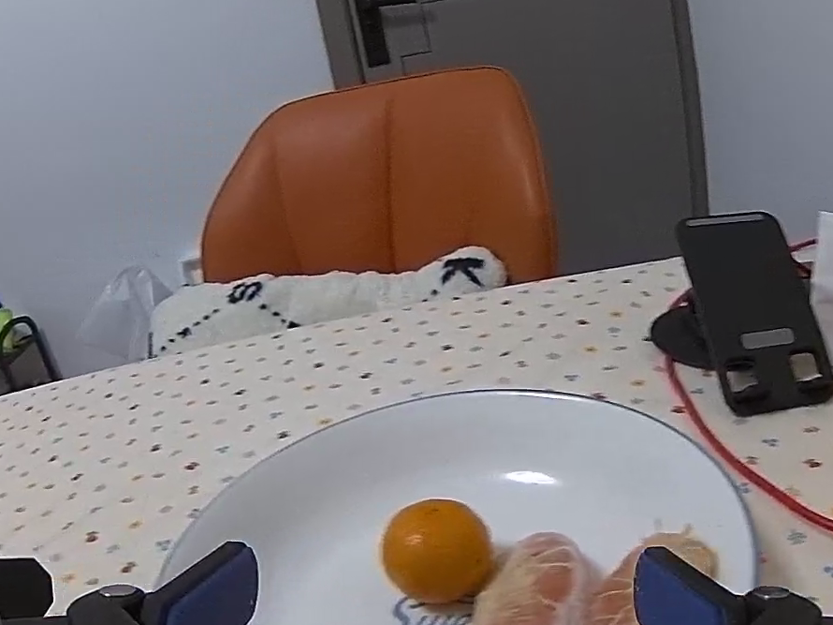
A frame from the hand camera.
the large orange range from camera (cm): 23.4
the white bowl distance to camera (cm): 27.3
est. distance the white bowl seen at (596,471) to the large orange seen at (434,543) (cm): 7.7
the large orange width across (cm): 3.8
